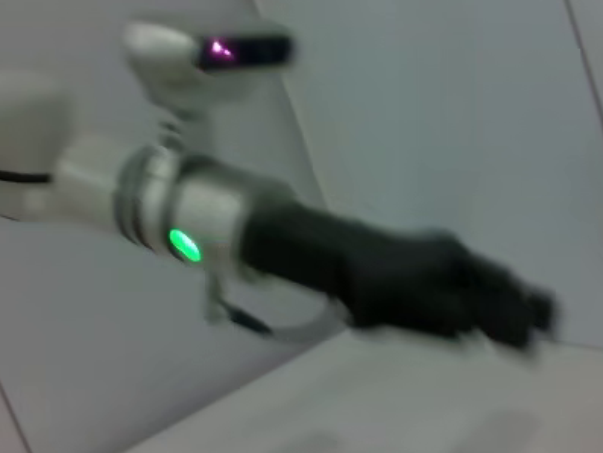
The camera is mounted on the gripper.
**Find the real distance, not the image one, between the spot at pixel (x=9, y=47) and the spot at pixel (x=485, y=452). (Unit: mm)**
558 millimeters

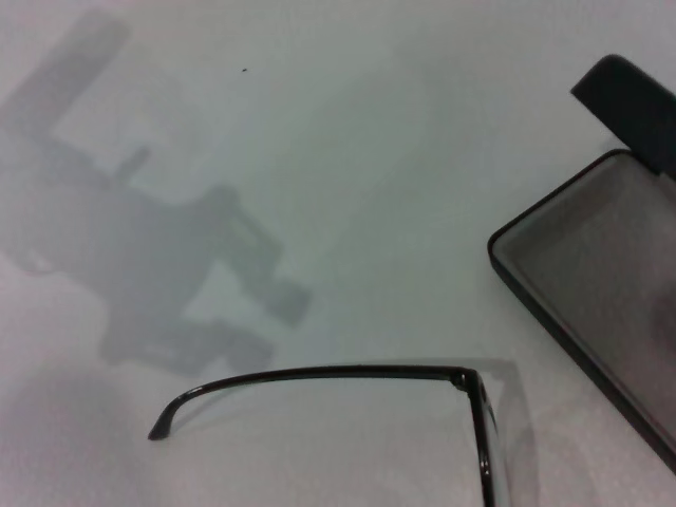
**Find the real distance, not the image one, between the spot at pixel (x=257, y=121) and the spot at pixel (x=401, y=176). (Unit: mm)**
87 millimeters

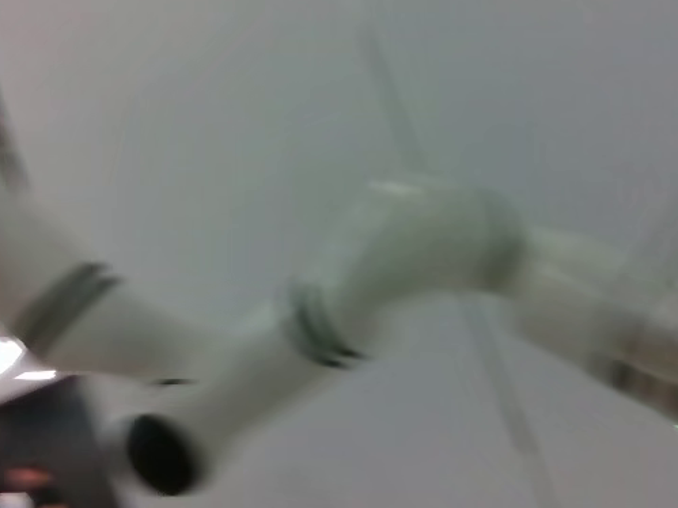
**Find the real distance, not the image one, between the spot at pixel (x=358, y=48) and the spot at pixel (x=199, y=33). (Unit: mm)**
174 millimeters

